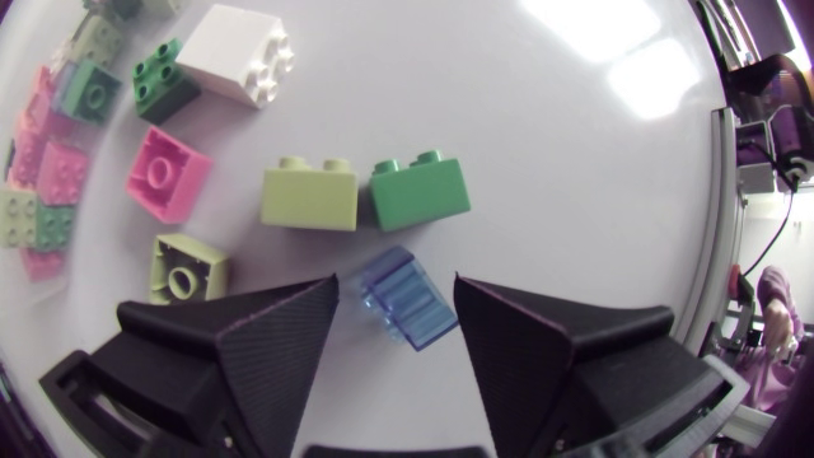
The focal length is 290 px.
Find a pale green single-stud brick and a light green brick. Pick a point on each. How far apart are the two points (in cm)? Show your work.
Pale green single-stud brick: at (191, 266), depth: about 9.3 cm
Light green brick: at (309, 195), depth: about 9.0 cm
Gap in the image plane: about 6.1 cm
Depth gap = 9.3 - 9.0 = 0.3 cm
Distance = sqrt(gap in the image plane^2 + depth gap^2) = sqrt(6.1^2 + 0.3^2) = 6.1 cm
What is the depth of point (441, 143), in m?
0.128
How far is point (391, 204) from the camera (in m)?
0.093
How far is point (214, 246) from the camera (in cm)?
11.3
